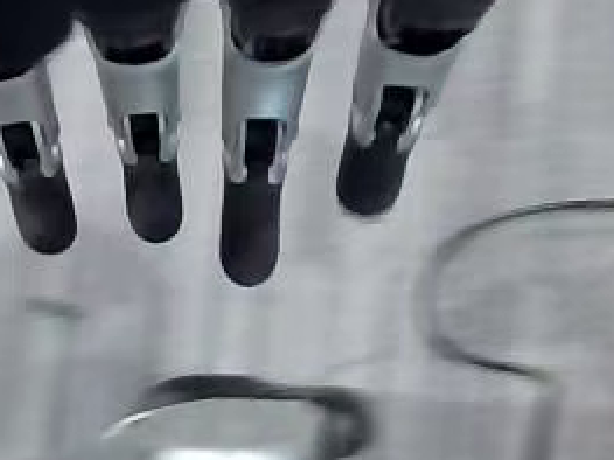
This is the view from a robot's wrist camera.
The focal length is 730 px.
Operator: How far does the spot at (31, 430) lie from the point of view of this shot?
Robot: Roughly 56.0 centimetres from the viewpoint.
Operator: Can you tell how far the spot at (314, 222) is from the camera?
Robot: About 62.0 centimetres.
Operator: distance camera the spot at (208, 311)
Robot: Looks like 59.8 centimetres.
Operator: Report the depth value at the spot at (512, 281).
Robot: 62.9 centimetres, roughly.
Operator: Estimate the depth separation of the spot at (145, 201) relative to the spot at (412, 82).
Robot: Roughly 4.7 centimetres farther from the camera.
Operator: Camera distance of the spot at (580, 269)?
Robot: About 63.3 centimetres.
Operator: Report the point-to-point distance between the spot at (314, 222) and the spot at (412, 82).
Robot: Close to 48.0 centimetres.
